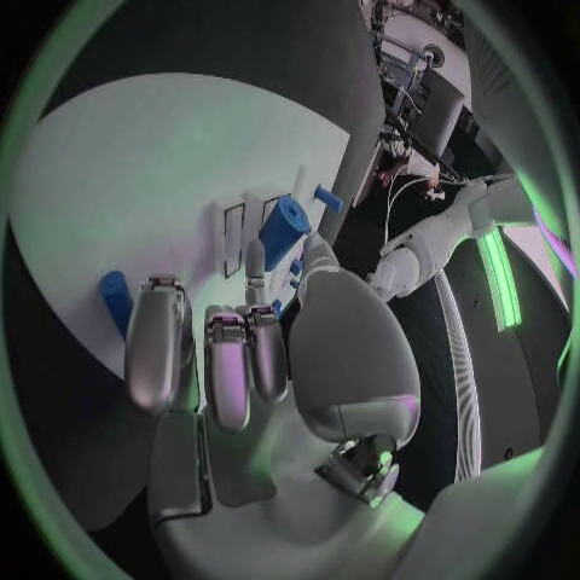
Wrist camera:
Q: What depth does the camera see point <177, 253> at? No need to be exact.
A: Approximately 10 centimetres.
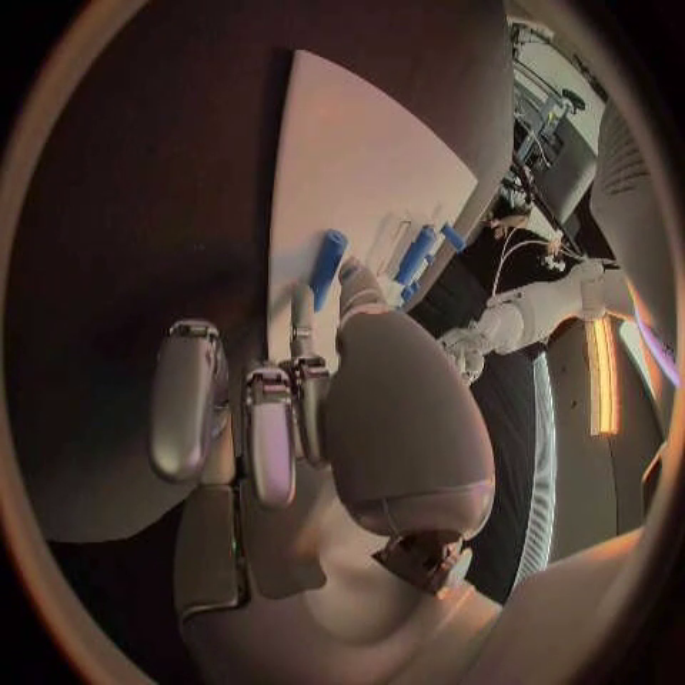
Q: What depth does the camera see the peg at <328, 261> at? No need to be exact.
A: Approximately 11 centimetres.
